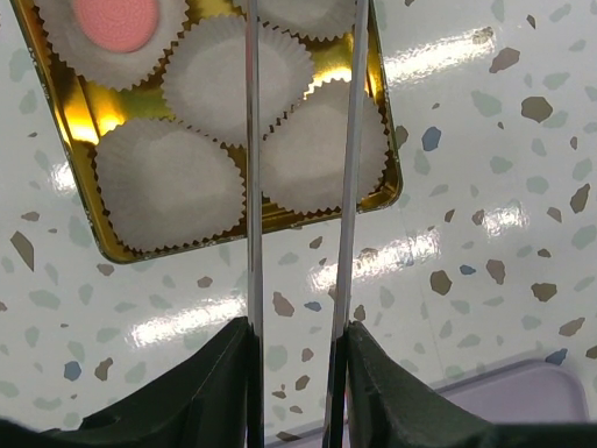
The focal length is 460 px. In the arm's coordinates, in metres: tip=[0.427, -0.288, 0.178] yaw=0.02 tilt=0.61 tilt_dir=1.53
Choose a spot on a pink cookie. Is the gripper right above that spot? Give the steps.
Pink cookie: pixel (115, 4)
Going straight down, the gripper lands at: (297, 233)
Gap right in the picture ≈ -0.098 m
Gap up in the picture ≈ 0.133 m
Picture right, in the arm's axes = (cos(yaw), sin(yaw)) = (cos(0.02), sin(0.02)) = (1.000, 0.020)
Picture up, in the arm's axes = (-sin(yaw), cos(yaw)) = (-0.020, 1.000)
Move = gap right · picture right + gap up · picture up = -0.098 · (1.000, 0.020) + 0.133 · (-0.020, 1.000) = (-0.101, 0.131) m
Target = tip + move = (0.427, -0.288) + (-0.101, 0.131) = (0.326, -0.157) m
Length of the move = √((-0.101)² + 0.131²) = 0.165 m
Lined up (within 0.02 m)? 0.165 ≥ 0.02, so no
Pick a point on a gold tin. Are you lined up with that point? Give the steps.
Gold tin: pixel (379, 190)
Going straight down, the gripper lands at: (297, 233)
Gap right in the picture ≈ 0.049 m
Gap up in the picture ≈ 0.032 m
Picture right, in the arm's axes = (cos(yaw), sin(yaw)) = (cos(0.02), sin(0.02)) = (1.000, 0.020)
Picture up, in the arm's axes = (-sin(yaw), cos(yaw)) = (-0.020, 1.000)
Move = gap right · picture right + gap up · picture up = 0.049 · (1.000, 0.020) + 0.032 · (-0.020, 1.000) = (0.048, 0.033) m
Target = tip + move = (0.427, -0.288) + (0.048, 0.033) = (0.475, -0.255) m
Length of the move = √(0.048² + 0.033²) = 0.058 m
Lined up (within 0.02 m)? 0.058 ≥ 0.02, so no
